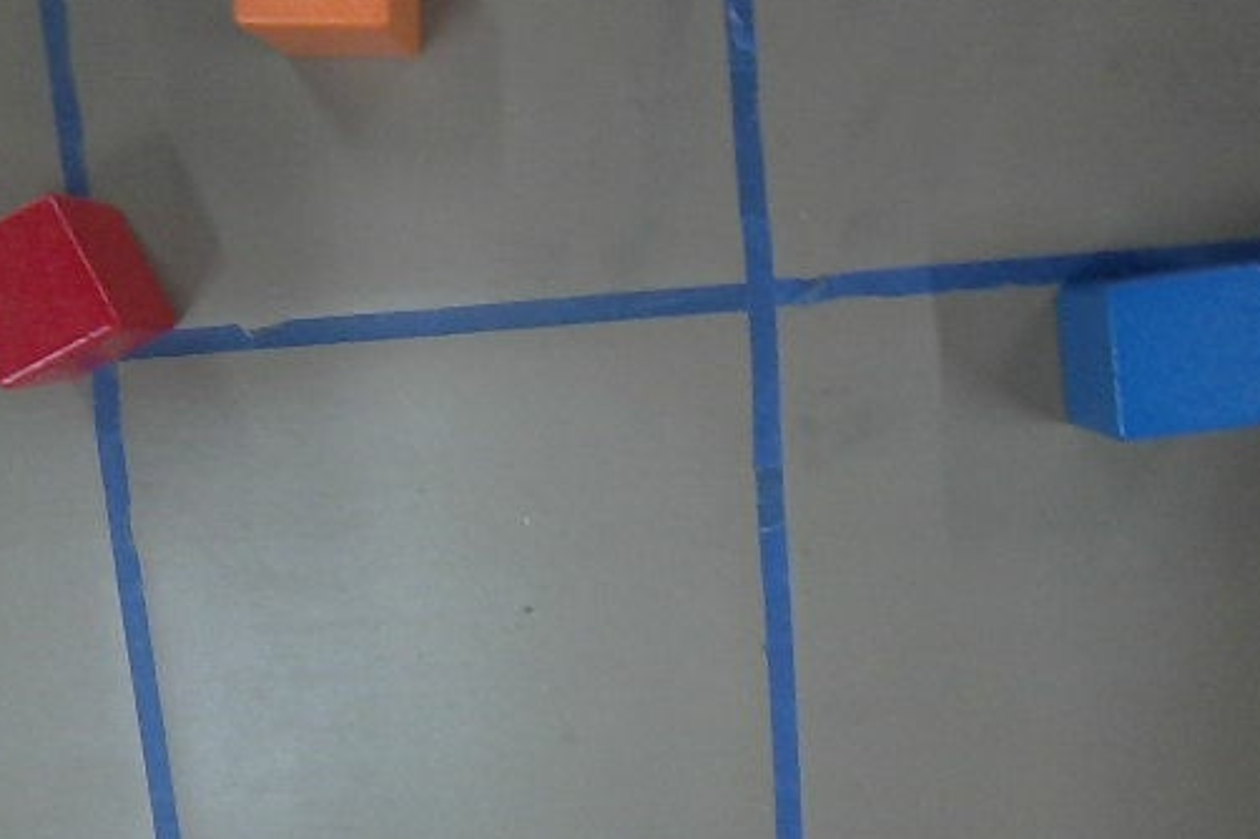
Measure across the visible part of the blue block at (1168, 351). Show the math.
Actual size: about 5.0 cm
Opposite edges: (1160, 274), (1178, 434)
Size in pixels = sqrt((1178 - 1160)^2 + (434 - 274)^2) = 161 px
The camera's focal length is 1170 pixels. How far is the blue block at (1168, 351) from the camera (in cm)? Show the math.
Distance = focal length * actual size / size in pixels = 1170 * 5.0 / 161 = 36.3 cm
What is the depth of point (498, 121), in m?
0.414
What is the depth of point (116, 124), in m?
0.423
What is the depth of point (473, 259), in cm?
42.3
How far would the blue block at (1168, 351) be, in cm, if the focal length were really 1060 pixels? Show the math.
Distance = focal length * actual size / size in pixels = 1060 * 5.0 / 161 = 32.9 cm
